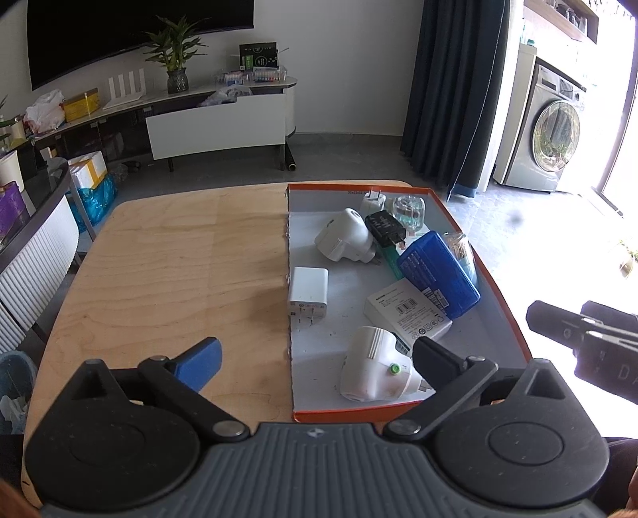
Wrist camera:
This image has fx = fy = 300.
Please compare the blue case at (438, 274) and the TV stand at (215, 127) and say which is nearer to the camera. the blue case
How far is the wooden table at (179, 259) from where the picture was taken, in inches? 14.4 in
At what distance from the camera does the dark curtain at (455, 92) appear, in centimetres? 102.9 cm
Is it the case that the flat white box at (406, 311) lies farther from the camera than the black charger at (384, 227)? no
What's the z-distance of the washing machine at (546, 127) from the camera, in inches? 46.8 in
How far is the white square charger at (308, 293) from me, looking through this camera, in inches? 11.7 in
